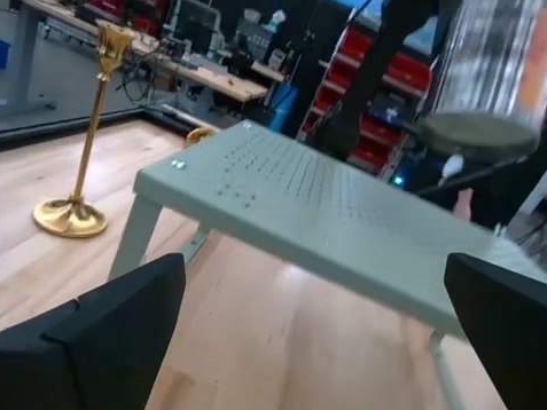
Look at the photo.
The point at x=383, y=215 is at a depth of 288 millimetres.
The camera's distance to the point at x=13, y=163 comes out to 443 millimetres.
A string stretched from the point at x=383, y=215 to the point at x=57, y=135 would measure 499 millimetres.
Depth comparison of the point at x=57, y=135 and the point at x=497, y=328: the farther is the point at x=57, y=135.
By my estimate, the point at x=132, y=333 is 78 millimetres from the camera.
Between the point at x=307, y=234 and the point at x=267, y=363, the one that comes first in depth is the point at x=307, y=234.
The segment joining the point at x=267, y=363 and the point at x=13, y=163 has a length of 374 millimetres.
